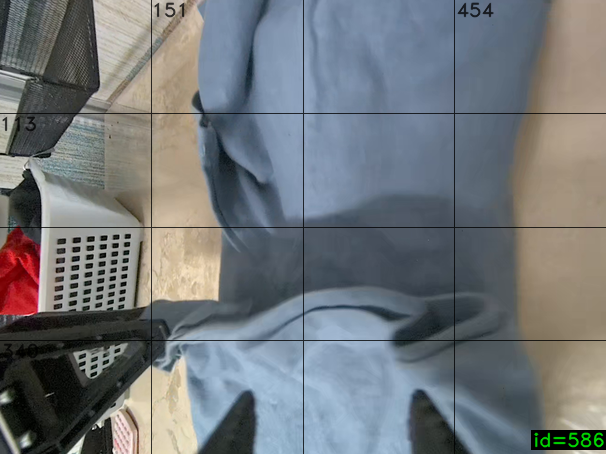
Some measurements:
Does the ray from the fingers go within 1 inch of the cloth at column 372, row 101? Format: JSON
{"value": false}

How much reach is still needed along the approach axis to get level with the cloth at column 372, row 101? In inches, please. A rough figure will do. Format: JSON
{"value_in": 4}

